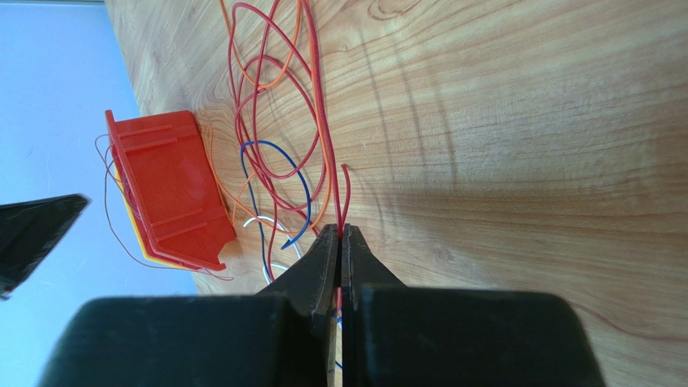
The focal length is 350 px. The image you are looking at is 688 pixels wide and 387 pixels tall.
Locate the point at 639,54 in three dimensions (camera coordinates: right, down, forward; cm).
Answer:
(6.5, -3.0, 7.4)

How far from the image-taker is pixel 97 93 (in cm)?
68.3

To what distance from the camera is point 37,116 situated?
0.636m

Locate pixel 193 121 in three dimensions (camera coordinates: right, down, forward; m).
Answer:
(-0.154, -0.075, 0.365)

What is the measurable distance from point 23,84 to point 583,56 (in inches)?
33.41

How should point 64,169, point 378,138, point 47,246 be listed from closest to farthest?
point 378,138 → point 47,246 → point 64,169

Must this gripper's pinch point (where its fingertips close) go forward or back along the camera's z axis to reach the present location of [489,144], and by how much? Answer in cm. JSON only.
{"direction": "back", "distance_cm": 4.1}

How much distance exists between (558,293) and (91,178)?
2.644ft

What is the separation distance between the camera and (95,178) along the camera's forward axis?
2.250 ft

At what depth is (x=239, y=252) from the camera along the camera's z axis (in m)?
0.378

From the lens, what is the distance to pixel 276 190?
25.0 centimetres

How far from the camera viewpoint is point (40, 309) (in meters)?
0.643

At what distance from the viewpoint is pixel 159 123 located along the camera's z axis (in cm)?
34.4

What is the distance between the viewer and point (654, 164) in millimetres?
78

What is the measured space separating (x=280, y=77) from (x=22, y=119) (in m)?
0.700

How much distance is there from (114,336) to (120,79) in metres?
0.834

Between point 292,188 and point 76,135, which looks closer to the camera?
point 292,188

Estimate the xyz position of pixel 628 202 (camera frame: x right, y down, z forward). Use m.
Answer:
(0.070, 0.002, 0.083)

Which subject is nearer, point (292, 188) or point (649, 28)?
point (649, 28)

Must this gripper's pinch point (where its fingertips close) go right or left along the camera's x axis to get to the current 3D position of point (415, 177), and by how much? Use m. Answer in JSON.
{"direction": "right", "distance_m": 0.031}

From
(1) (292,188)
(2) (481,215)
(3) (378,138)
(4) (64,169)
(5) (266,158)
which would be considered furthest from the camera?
(4) (64,169)

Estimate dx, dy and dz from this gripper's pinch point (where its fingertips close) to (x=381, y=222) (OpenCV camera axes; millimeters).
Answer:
(21, -3, 14)

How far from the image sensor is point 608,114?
0.082 meters

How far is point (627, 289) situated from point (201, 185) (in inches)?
13.65

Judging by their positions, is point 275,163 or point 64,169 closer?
point 275,163

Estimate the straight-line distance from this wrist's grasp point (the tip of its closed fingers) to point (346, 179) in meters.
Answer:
0.030

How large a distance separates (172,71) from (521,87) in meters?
0.400
